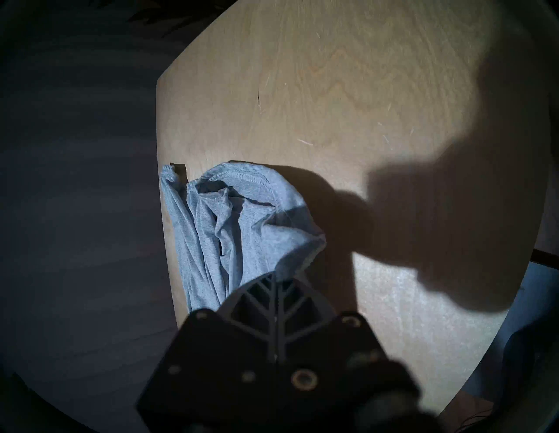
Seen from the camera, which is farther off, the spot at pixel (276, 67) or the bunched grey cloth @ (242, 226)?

The bunched grey cloth @ (242, 226).

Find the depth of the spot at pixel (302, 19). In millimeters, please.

Approximately 131 millimeters.

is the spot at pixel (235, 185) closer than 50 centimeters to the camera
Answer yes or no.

Yes.

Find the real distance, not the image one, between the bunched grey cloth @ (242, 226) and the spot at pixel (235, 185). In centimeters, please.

Approximately 4.1 centimeters.

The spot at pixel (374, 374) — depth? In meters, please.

Approximately 0.048 meters.

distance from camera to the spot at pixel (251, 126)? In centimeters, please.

Approximately 19.2 centimeters.

